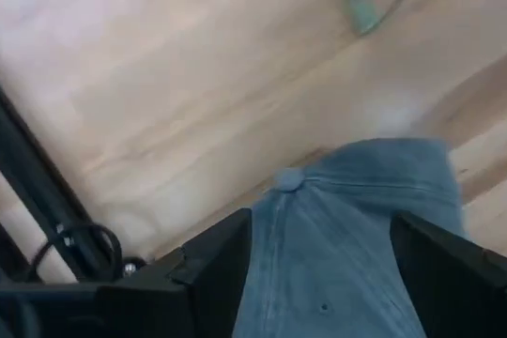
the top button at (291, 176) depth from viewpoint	6.7 inches
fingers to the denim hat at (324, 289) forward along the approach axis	1.1 inches
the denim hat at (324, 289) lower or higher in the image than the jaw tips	Lower
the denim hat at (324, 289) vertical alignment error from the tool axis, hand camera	Down 2.1 inches
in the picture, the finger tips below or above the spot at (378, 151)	Below
